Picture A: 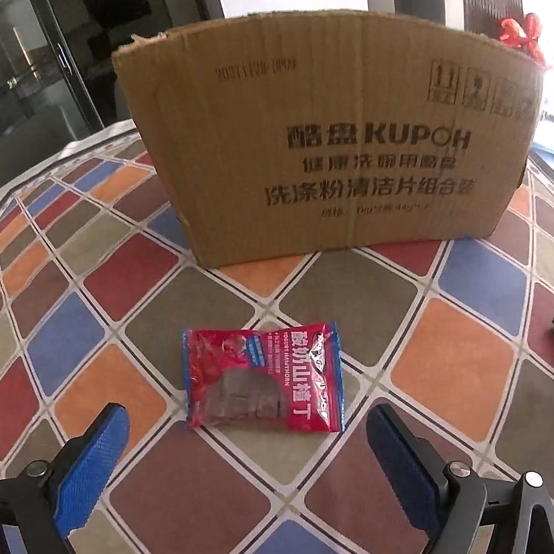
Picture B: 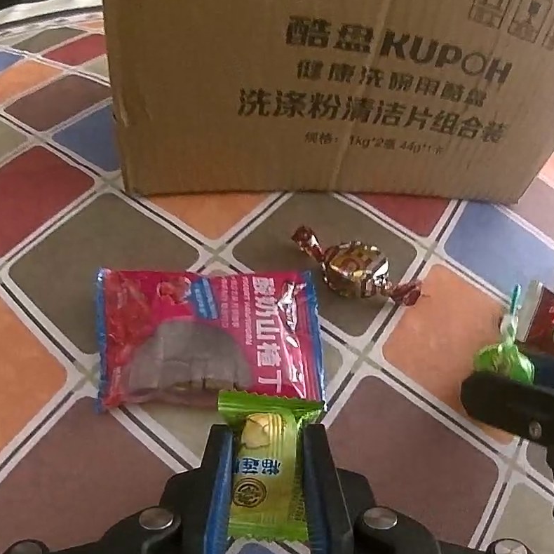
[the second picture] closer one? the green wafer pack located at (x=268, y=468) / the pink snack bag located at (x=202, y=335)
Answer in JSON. {"answer": "green wafer pack"}
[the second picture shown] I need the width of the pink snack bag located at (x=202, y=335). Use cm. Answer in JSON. {"answer_cm": 4.6}
